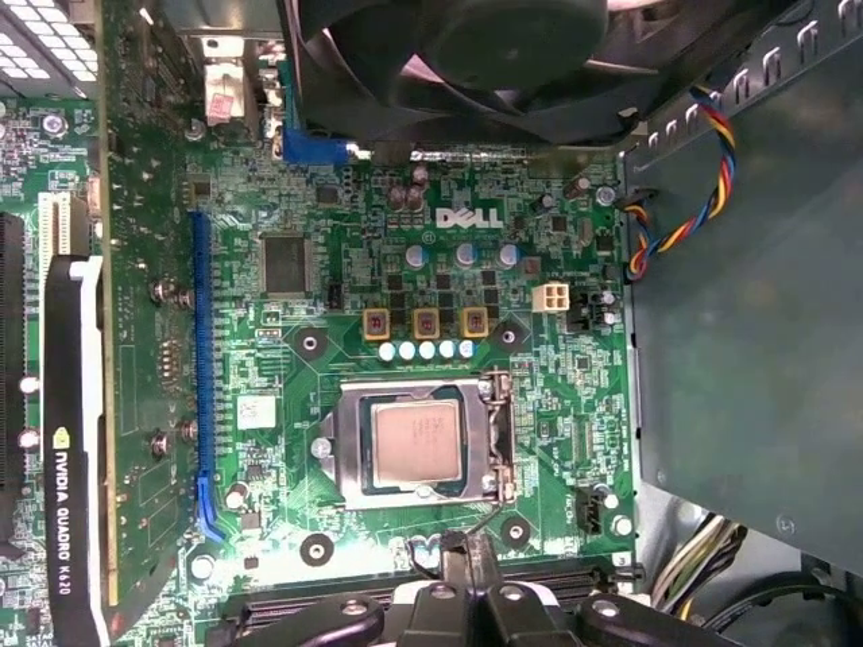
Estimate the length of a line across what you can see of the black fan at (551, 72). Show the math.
Physical size: about 9.3 cm
Edge pixels: (295, 72), (705, 72)
Apparent size = 705 - 295 = 410 px
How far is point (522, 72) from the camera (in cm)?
11.8
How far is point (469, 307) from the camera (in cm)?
19.9
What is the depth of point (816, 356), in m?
0.14
